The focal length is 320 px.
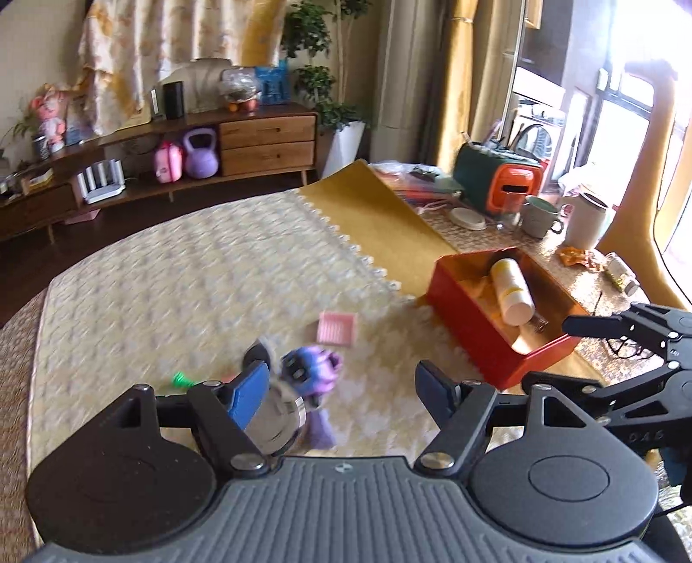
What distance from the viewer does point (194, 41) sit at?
1.137 metres

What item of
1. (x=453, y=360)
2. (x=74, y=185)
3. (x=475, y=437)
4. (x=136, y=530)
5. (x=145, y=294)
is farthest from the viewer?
(x=74, y=185)

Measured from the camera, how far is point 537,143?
1.774m

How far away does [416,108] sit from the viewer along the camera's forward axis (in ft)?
5.211

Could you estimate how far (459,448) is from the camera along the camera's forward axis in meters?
0.061

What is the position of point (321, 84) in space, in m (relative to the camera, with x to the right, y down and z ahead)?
(-0.120, -1.131, 1.542)

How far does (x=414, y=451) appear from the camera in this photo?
275 millimetres

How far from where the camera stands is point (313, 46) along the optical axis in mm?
1365

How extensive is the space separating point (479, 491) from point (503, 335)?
29.8 centimetres

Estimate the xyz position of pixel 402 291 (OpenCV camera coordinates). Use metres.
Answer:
(0.084, 0.004, 0.452)

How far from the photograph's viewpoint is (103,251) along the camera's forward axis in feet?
1.517

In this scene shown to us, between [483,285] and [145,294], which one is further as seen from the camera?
[483,285]

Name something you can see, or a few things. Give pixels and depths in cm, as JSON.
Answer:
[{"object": "red box", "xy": [472, 334], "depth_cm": 35.8}, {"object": "pale quilted cloth", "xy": [173, 277], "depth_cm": 43.5}, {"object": "pink tray", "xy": [337, 328], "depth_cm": 38.3}, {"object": "purple toy", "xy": [314, 368], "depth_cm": 29.0}, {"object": "round jar", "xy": [277, 420], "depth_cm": 25.4}]

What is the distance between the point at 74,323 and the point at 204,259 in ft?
0.762

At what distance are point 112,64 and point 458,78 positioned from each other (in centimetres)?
178.1

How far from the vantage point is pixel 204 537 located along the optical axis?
0.123 feet

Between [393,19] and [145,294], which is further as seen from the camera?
[393,19]

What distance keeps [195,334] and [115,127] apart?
1.654 metres
